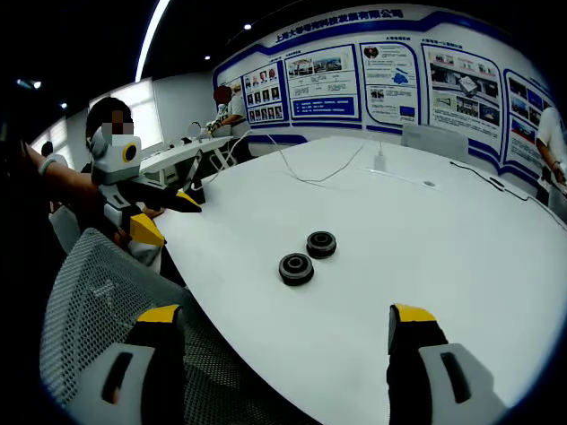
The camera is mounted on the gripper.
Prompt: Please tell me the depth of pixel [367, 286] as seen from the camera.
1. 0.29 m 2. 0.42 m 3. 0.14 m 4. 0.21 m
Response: 4

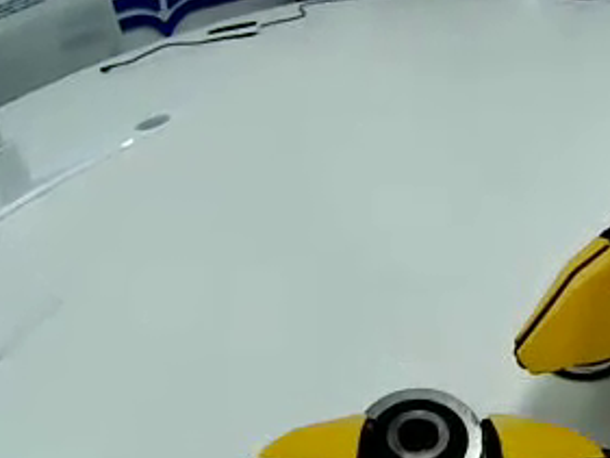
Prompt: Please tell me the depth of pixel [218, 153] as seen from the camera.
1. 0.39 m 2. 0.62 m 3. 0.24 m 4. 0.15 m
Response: 1

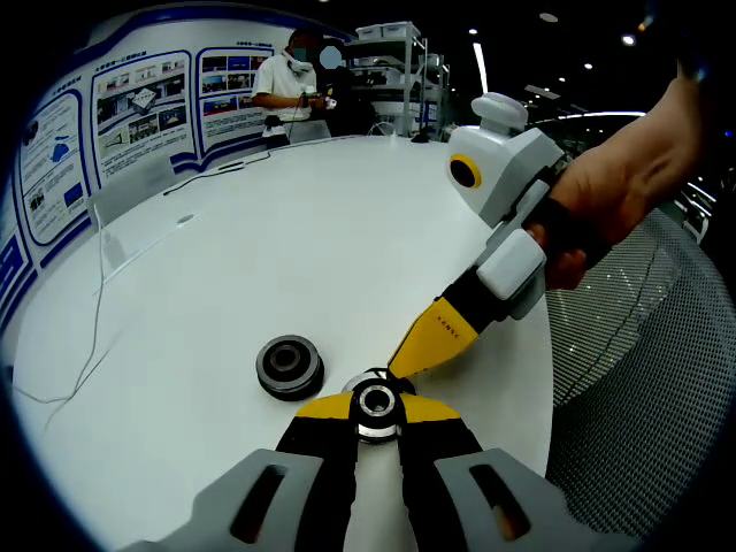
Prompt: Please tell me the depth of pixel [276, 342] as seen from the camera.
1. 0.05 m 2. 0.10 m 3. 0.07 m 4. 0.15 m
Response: 4

